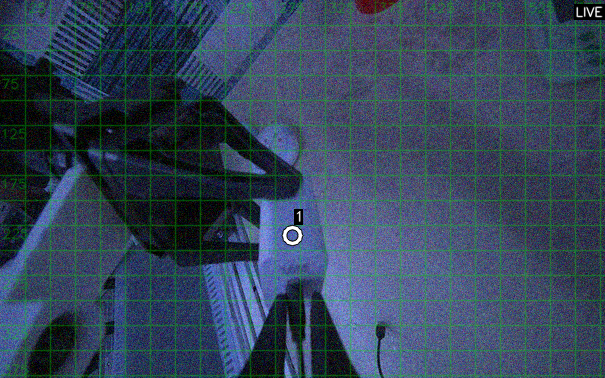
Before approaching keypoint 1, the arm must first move 0.4cm left and 2.8cm up.
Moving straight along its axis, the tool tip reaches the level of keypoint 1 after 1.3cm.
